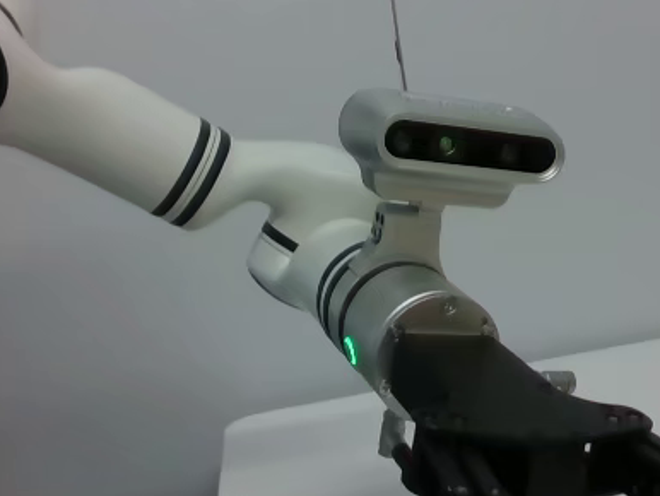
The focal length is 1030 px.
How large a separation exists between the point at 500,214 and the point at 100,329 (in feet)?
1.152

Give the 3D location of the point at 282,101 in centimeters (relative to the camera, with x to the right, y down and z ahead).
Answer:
(-3.9, -12.2, 86.7)

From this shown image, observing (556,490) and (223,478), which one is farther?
(223,478)

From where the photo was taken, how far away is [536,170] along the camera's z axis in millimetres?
470

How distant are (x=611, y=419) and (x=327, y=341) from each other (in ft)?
1.675

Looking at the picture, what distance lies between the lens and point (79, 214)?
87.2 cm

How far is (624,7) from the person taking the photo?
0.863m

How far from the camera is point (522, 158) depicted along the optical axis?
0.467 m

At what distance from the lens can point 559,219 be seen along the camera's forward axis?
0.888m

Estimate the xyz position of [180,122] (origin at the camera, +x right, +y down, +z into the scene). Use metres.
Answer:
(-0.077, -0.065, 0.541)

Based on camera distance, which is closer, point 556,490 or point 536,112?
point 556,490

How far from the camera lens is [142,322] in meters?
0.886

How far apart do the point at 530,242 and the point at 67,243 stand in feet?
1.278

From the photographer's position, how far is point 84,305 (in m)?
0.881

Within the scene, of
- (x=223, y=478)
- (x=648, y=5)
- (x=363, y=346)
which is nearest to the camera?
(x=363, y=346)

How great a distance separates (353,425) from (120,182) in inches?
13.60

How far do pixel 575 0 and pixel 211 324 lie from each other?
41.2cm

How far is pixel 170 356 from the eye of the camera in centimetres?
89.1

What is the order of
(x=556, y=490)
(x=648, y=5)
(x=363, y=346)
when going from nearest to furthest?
(x=556, y=490) < (x=363, y=346) < (x=648, y=5)

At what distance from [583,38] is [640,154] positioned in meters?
0.112

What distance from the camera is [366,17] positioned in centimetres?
86.0

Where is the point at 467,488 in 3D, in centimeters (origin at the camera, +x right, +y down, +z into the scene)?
(4.8, 8.4, 36.2)

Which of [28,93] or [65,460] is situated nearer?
[28,93]
